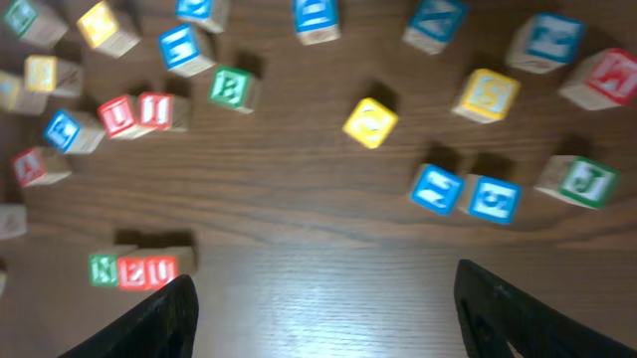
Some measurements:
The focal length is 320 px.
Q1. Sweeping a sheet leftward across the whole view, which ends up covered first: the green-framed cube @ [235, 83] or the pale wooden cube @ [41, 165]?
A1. The green-framed cube

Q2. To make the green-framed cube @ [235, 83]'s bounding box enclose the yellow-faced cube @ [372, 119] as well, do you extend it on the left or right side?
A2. Right

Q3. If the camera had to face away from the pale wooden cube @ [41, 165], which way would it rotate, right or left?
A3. Right

